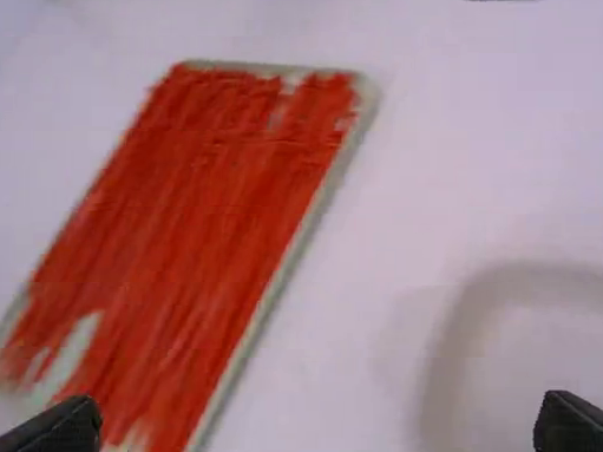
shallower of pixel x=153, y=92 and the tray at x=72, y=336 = the tray at x=72, y=336
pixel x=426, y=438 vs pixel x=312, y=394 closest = pixel x=426, y=438
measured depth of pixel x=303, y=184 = 36.3cm
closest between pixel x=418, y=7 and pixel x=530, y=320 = pixel x=530, y=320
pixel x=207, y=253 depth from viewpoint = 37.3cm
